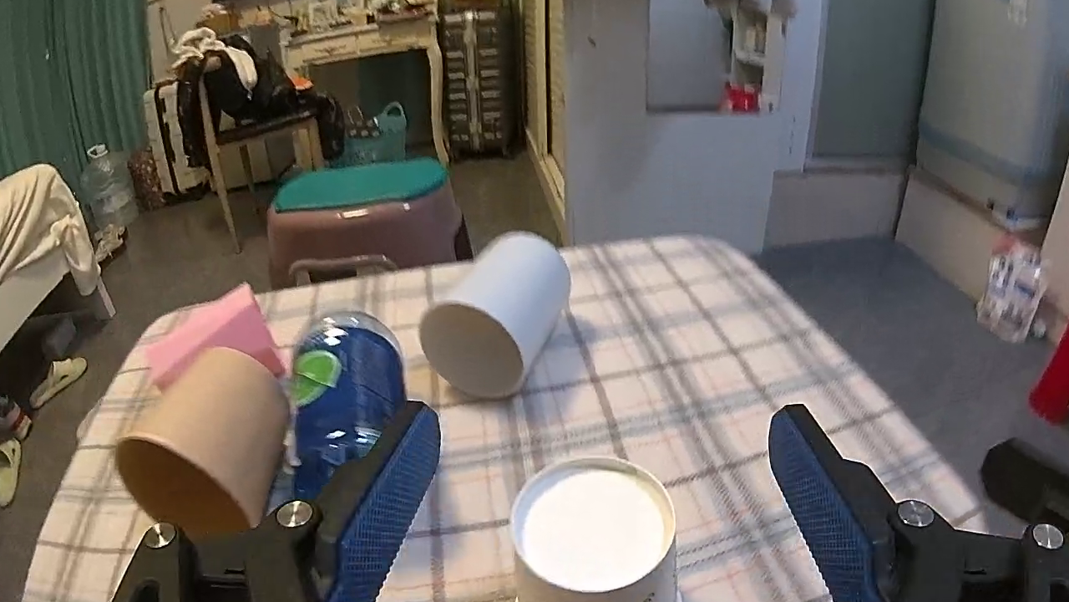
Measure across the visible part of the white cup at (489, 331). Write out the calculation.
True span ≈ 11.6 cm
Edge pixels: (446, 380), (560, 253)
Span in the image = √((560 − 446)² + (380 − 253)²) = 171 px
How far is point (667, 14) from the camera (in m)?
1.321
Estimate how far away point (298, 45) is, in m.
1.884
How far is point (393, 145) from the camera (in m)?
1.860
